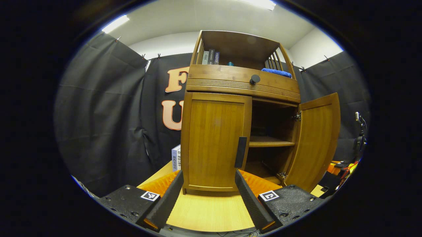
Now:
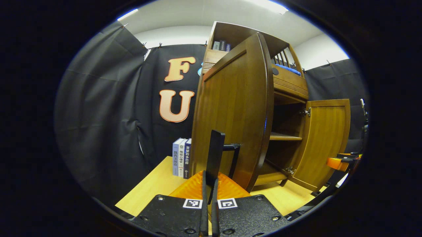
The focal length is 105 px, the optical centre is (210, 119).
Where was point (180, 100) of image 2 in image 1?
[180, 110]
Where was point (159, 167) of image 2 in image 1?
[162, 170]
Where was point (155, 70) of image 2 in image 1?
[157, 81]
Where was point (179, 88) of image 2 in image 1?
[179, 98]
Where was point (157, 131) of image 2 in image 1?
[162, 138]
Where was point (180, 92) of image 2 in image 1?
[180, 102]
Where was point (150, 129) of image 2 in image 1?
[155, 136]
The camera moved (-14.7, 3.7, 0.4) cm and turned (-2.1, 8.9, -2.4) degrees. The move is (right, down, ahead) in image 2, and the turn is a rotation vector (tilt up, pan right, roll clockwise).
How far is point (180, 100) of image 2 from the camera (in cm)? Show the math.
In image 1: (180, 110)
Lens distortion: small
Without the rotation = (180, 110) rotated by (2.1, -8.9, 2.4) degrees = (162, 104)
Disparity in x = 162 - 180 = -18 px
Pixels from centre = 162 - 210 = -48 px
Depth = (focal length * move right - pixels from centre * move ahead) / disparity = (105 * (-14.7) - (-48) * 0.4) / (-18) = (-1543.5 - (-19.2)) / (-18) = -1524.3 / (-18) = 84.7 cm
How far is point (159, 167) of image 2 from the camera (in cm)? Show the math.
In image 1: (162, 170)
Lens distortion: too large to triangulate
Estimated depth ≈ 60.1 cm
